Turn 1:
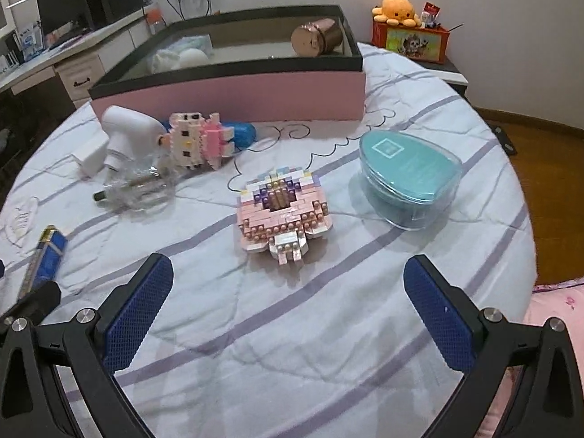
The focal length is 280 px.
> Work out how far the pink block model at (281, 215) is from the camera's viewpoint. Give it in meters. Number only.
0.146
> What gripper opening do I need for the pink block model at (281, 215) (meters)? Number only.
0.051
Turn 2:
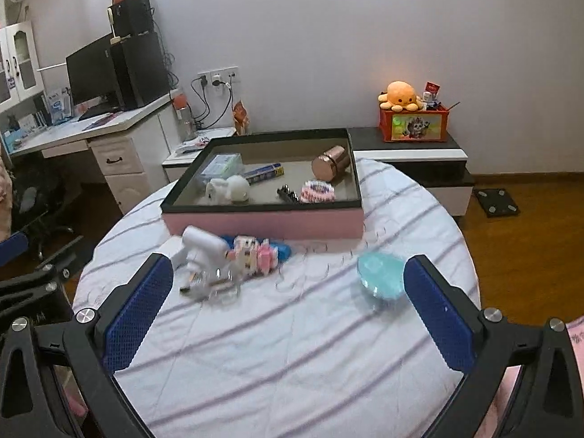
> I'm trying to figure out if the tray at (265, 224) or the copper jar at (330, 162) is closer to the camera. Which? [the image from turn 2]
tray
